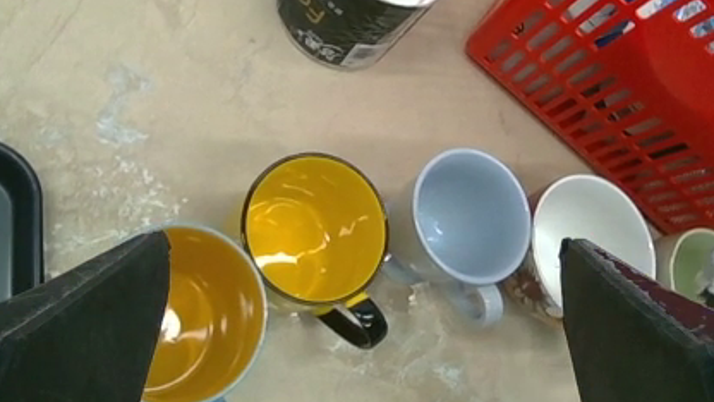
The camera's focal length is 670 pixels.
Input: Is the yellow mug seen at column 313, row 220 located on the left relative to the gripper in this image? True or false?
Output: True
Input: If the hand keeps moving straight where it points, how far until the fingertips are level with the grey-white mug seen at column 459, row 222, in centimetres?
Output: About 19.1 centimetres
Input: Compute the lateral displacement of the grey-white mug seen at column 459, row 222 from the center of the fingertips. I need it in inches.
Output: 2.0 inches right
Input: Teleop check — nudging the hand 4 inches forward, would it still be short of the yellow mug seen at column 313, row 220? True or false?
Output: True
